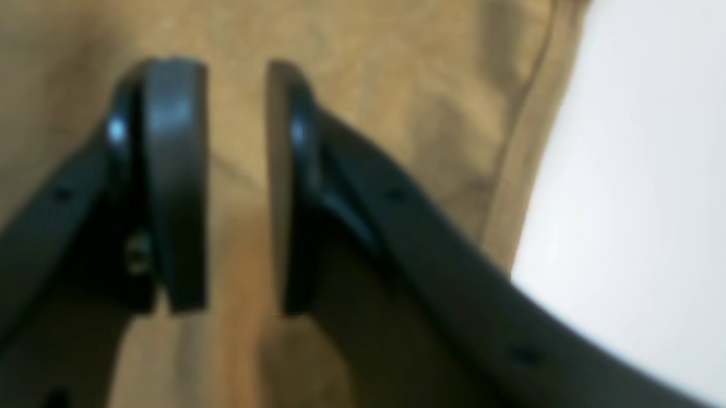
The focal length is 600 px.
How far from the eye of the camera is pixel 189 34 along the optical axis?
0.15 metres

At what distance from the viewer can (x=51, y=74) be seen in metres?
0.14

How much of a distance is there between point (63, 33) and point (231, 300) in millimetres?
82

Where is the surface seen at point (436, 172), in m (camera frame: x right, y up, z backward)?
(0.019, 0.009, -0.171)

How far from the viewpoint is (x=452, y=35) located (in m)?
0.17

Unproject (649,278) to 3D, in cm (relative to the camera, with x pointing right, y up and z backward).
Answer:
(8.2, -2.1, -20.1)

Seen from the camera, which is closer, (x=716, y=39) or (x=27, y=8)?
(x=27, y=8)

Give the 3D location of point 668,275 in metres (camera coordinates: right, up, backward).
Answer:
(0.088, -0.020, -0.203)

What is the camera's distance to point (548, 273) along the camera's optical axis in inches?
7.44

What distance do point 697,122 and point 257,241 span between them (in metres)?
0.14

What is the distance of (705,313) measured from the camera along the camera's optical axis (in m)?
0.21

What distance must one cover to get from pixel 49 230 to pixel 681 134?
185 millimetres

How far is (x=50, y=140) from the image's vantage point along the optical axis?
145 millimetres

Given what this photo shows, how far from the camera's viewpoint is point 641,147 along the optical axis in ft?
0.64

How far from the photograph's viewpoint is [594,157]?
0.19 metres

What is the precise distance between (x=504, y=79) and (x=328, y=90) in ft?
0.16

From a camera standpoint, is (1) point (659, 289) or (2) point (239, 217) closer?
(2) point (239, 217)

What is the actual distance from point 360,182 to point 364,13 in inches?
3.52

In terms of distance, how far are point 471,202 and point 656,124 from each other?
0.06 meters

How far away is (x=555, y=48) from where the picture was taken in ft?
0.58
